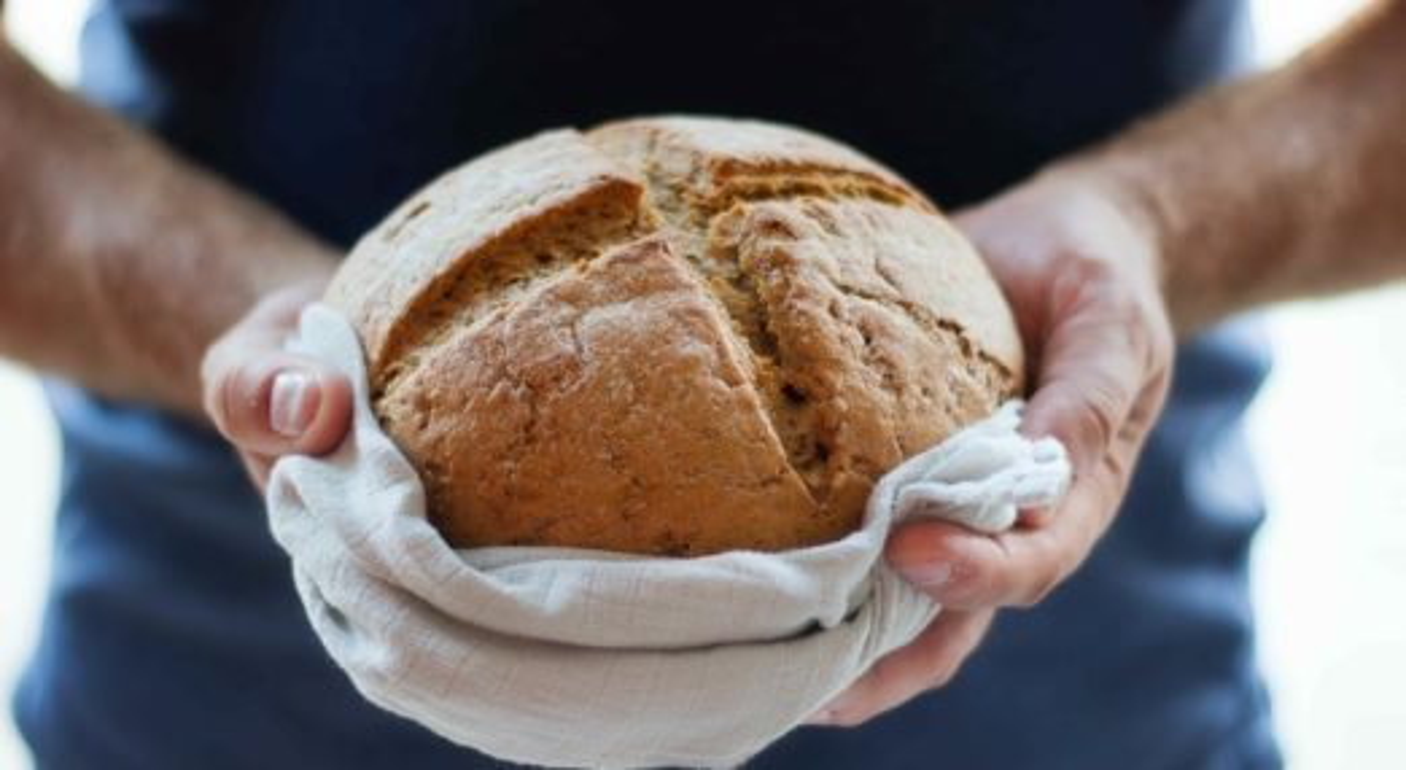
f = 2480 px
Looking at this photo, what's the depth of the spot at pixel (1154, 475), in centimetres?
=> 97.0 centimetres
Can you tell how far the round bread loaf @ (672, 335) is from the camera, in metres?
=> 0.691 metres
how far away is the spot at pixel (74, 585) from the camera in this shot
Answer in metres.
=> 1.000 metres
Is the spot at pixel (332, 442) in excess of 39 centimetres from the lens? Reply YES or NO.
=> YES
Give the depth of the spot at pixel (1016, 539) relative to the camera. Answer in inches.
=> 28.4 inches
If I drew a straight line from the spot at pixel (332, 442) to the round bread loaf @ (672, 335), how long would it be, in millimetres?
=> 109 millimetres
